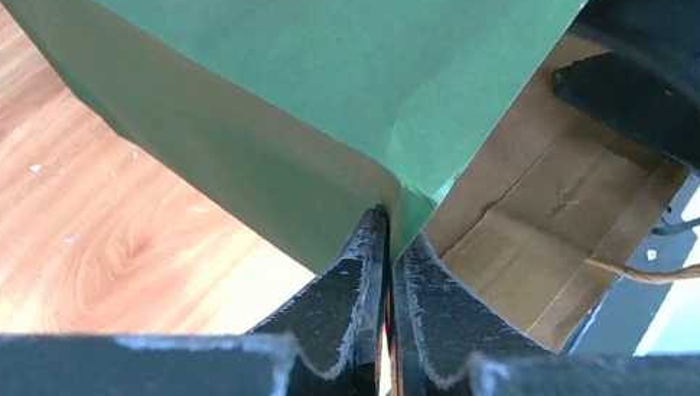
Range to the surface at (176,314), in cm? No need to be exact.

35 cm

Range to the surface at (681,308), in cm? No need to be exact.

51 cm

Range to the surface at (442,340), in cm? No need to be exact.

8 cm

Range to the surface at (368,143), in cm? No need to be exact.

13 cm

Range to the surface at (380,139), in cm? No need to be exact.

13 cm

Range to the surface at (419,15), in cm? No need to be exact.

14 cm

